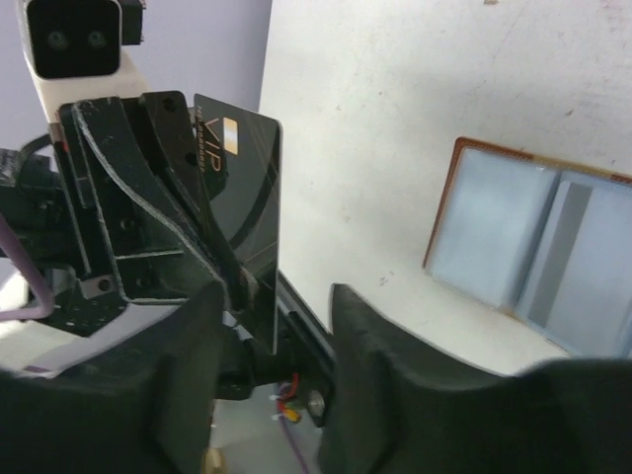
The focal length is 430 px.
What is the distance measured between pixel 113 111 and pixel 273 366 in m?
0.414

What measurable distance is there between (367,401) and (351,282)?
0.384 meters

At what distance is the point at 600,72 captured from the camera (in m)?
0.240

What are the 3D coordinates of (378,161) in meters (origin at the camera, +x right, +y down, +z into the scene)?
(0.058, -0.071, 0.410)

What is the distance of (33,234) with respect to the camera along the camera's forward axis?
254 millimetres

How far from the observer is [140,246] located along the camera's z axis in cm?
20.8

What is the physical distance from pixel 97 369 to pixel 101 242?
0.167 meters

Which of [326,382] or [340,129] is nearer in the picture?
[340,129]

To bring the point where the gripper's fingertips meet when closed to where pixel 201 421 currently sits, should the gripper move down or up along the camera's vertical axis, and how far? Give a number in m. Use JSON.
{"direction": "down", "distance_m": 0.024}

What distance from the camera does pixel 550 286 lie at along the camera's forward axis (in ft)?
0.843

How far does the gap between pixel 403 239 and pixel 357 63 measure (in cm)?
18.4

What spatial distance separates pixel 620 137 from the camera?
9.19 inches

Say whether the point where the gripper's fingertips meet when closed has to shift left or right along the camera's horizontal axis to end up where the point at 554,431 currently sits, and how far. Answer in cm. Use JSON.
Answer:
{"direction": "right", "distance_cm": 3.1}

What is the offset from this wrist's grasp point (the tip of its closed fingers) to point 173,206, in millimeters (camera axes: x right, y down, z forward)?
(-48, -31, 32)

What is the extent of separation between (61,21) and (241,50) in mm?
511

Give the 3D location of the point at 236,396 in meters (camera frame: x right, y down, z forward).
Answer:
(-0.098, 0.196, 0.520)

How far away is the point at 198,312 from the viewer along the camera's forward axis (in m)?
0.107

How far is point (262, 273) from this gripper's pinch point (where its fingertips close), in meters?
0.046

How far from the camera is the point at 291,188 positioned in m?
0.574

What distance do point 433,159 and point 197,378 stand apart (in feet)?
0.985

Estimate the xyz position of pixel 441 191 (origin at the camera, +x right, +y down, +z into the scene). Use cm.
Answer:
(9.8, -3.6, 34.3)

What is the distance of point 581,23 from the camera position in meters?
0.248

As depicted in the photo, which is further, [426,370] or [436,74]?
[436,74]

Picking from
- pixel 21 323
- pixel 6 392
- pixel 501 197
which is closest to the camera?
pixel 6 392

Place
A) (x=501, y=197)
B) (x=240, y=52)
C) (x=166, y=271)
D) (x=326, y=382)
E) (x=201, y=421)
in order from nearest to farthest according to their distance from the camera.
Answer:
1. (x=201, y=421)
2. (x=166, y=271)
3. (x=501, y=197)
4. (x=326, y=382)
5. (x=240, y=52)

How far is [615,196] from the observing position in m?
0.226

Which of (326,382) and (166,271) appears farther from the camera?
(326,382)
